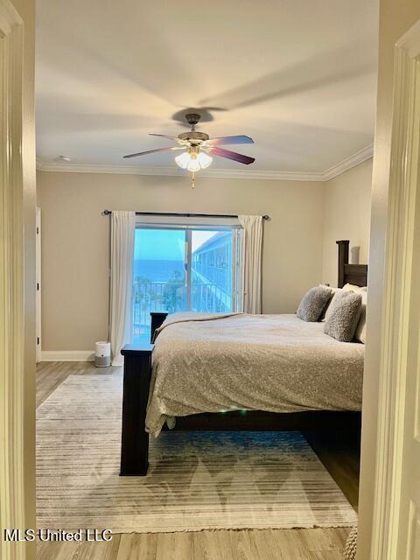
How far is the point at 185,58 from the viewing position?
7.76 ft

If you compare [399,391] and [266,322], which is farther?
[266,322]

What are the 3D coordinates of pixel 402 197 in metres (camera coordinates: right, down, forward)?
(0.53, -0.23, 1.03)

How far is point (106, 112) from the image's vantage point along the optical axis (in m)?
3.24

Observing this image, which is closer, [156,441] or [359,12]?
[359,12]

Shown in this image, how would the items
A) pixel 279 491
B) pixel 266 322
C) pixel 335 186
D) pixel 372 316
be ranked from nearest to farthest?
pixel 372 316, pixel 279 491, pixel 266 322, pixel 335 186

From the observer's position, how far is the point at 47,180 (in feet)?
16.8

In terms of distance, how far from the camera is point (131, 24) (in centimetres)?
204

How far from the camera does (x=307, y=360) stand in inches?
99.1

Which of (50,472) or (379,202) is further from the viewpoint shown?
(50,472)

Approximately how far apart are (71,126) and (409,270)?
11.6 feet

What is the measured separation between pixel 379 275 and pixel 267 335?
1.95 metres

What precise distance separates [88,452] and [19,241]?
7.28ft

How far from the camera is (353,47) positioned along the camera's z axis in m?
2.22

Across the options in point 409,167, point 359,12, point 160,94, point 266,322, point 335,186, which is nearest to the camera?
point 409,167

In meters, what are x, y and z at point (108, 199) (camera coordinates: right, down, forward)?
(-1.43, -1.12, 5.20)

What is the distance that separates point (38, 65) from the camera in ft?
8.13

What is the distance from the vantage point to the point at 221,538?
190 centimetres

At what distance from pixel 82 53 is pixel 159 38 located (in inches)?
20.7

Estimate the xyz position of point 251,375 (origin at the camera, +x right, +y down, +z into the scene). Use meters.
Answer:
(0.28, 0.64, 2.47)

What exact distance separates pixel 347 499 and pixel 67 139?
4.13 m

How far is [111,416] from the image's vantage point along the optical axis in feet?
11.2

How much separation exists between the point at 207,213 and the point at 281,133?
1.85 m
